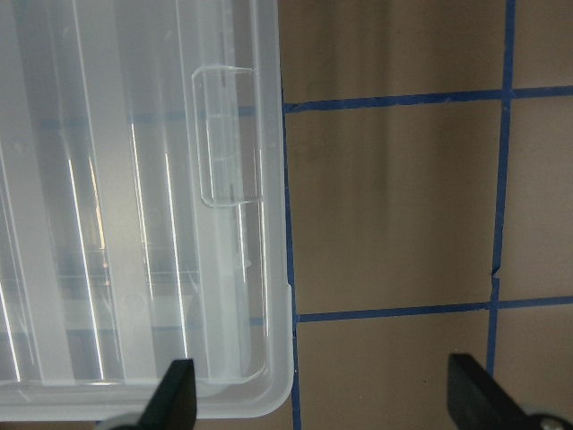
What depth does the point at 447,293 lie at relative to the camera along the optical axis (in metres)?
0.49

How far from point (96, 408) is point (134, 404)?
28mm

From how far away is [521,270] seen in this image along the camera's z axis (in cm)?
48.1

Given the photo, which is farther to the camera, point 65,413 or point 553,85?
point 553,85

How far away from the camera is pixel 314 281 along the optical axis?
0.48m

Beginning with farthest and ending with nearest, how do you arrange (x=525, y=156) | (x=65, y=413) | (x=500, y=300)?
(x=500, y=300) > (x=525, y=156) > (x=65, y=413)

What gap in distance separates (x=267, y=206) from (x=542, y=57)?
34.7 cm

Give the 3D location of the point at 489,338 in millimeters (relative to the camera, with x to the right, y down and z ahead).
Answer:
(245, 150, 502)

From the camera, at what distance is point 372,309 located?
491 mm

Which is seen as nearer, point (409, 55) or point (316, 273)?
point (409, 55)

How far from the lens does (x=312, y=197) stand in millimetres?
457

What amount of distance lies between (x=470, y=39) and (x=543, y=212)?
0.21m

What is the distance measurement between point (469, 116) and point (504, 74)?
5.3cm

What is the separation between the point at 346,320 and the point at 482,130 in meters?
0.26

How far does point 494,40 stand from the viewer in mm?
421

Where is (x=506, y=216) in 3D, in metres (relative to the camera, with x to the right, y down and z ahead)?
(0.246, 0.002, 0.465)

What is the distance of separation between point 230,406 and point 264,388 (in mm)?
29

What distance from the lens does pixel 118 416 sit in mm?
317

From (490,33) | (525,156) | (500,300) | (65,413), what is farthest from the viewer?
(500,300)

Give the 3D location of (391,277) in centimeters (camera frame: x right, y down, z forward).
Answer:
(12.1, 7.2, 48.1)

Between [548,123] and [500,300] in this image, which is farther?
[500,300]

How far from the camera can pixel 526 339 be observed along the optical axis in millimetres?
503

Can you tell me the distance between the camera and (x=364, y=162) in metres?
0.45
